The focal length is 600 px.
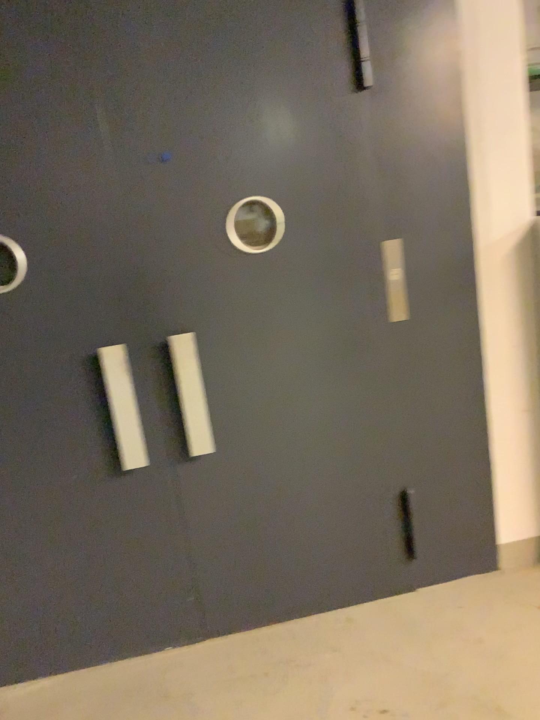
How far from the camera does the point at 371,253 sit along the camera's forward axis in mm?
2162

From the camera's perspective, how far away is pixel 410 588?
2.44 meters

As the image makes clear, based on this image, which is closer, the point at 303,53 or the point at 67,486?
the point at 303,53

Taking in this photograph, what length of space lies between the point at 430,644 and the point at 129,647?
113cm

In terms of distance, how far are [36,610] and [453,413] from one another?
68.7 inches

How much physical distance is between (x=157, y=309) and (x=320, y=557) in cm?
116

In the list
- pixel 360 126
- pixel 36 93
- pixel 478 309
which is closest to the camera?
pixel 36 93

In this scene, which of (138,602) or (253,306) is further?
(138,602)

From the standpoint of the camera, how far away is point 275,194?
208 cm

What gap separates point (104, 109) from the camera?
1.94 metres

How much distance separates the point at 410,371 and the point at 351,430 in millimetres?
317

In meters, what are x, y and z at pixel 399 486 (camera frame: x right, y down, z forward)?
(0.51, 0.53, 2.36)

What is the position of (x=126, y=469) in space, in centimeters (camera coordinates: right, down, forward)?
(-52, 43, 217)

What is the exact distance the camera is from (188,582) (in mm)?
2299

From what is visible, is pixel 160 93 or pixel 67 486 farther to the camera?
pixel 67 486

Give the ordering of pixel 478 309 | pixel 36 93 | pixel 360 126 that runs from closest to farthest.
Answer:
pixel 36 93 → pixel 360 126 → pixel 478 309

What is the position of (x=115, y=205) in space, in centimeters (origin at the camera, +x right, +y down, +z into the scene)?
(-51, -49, 200)

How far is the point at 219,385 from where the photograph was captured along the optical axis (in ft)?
7.15

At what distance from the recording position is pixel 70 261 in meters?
2.01

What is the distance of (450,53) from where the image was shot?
2.07 m

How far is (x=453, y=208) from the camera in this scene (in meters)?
2.18

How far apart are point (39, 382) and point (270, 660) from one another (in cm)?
129

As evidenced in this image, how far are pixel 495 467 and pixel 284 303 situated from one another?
3.59 ft
